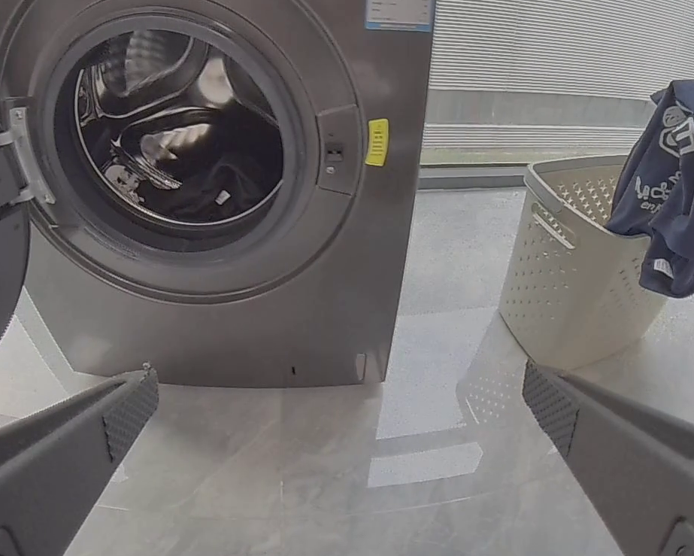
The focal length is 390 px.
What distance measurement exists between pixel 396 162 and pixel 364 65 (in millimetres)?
117

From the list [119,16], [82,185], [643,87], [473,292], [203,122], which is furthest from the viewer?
[643,87]

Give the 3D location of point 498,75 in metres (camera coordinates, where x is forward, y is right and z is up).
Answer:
(1.124, 0.516, 0.645)

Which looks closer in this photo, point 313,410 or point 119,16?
point 119,16

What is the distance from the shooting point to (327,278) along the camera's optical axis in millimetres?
529

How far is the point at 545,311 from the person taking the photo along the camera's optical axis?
695 millimetres

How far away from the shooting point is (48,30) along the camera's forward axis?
0.285 meters

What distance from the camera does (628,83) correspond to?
3.898ft

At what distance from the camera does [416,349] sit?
0.804m

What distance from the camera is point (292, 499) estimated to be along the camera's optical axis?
0.579 metres

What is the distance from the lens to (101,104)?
608mm

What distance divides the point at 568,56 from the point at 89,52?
4.643 feet

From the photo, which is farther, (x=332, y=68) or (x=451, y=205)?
(x=451, y=205)

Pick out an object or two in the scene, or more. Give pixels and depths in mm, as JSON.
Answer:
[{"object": "navy garment", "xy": [692, 179], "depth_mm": 339}, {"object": "machine", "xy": [211, 99], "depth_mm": 564}]

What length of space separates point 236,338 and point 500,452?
18.62 inches

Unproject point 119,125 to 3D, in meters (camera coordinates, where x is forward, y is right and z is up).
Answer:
(0.638, -0.440, 0.274)

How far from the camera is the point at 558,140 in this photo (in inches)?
52.22

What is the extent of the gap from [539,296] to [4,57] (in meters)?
0.887
